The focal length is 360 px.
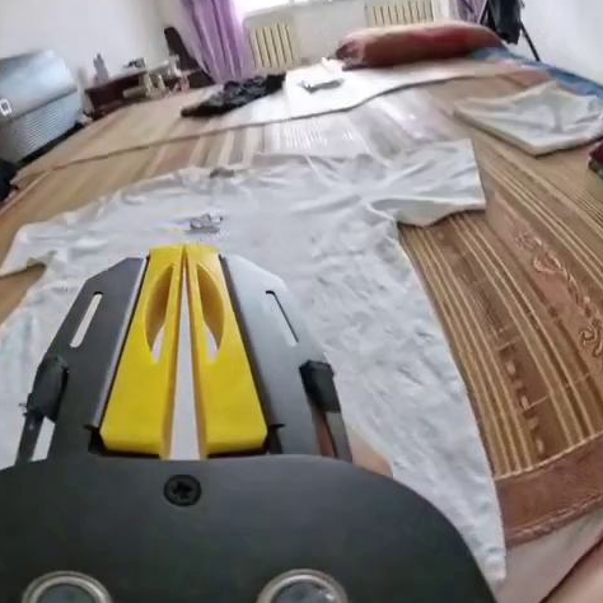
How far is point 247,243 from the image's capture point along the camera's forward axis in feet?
2.18

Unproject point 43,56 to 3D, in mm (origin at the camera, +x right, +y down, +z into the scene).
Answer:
(-1751, -1682, 1638)

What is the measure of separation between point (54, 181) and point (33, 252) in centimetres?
57.8

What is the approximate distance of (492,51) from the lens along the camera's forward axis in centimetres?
135.1

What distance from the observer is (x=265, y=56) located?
4225 millimetres

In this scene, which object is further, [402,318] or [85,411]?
[402,318]

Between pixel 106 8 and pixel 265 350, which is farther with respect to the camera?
pixel 106 8

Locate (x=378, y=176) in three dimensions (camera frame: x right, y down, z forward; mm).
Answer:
(177, -260, 758)

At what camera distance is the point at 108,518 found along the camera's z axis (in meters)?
0.04

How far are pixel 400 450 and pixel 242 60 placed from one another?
511.2 cm

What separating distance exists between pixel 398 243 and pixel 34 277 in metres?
0.74

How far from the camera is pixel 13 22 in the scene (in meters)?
1.31

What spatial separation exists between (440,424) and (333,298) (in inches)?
9.43

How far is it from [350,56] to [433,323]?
170.6 cm

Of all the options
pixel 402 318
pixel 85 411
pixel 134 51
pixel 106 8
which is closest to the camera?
pixel 85 411

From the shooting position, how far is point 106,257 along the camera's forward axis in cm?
67.5

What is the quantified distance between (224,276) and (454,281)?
0.48 metres

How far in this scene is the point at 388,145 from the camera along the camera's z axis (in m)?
0.86

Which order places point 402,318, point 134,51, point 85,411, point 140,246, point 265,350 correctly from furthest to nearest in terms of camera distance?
point 134,51
point 140,246
point 402,318
point 265,350
point 85,411

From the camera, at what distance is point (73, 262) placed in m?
0.67

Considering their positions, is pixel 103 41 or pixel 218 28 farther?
pixel 218 28

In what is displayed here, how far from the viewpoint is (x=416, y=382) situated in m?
0.41

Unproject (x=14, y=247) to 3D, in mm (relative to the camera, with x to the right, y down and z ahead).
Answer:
(-756, -108, 741)
